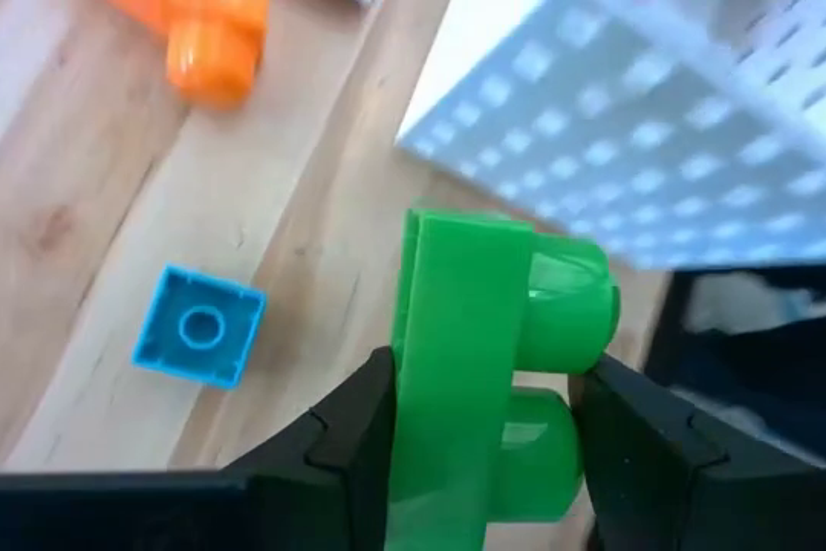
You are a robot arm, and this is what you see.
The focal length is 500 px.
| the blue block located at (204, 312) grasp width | 1.2 inches |
